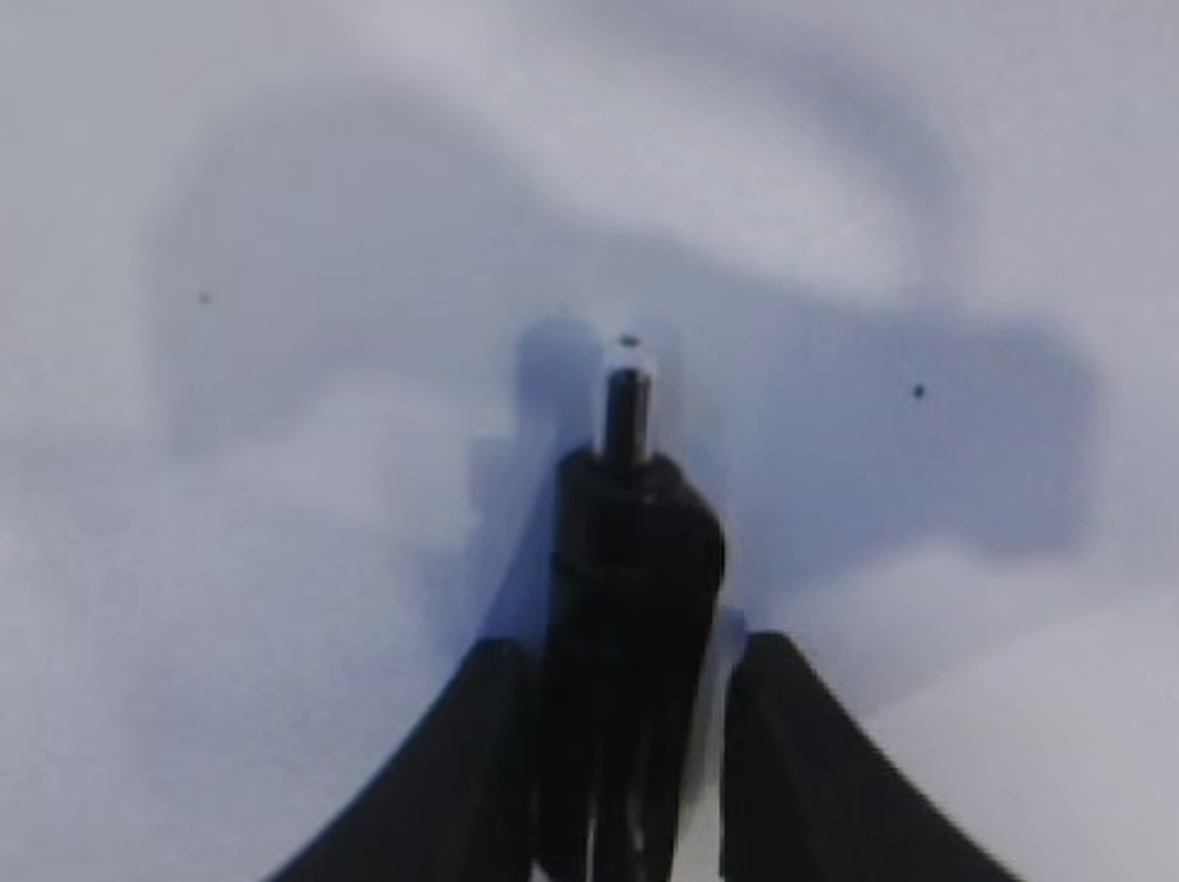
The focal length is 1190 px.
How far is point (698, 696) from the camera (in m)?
0.121
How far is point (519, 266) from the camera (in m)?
0.103
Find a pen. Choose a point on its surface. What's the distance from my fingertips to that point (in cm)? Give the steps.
Where the fingertips would meet: at (620, 673), depth ≈ 12.1 cm
Pen: at (635, 535), depth ≈ 10.5 cm
Forward = object depth - fingertip depth = 10.5 - 12.1 = -1.6 cm
Right of the fingertips ≈ 0.2 cm
Down from the fingertips ≈ -1.6 cm
Straight-line distance = √(forward² + right² + down²) = √((-1.6)² + 0.2² + (-1.6)²) = 2.3 cm
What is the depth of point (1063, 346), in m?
0.110
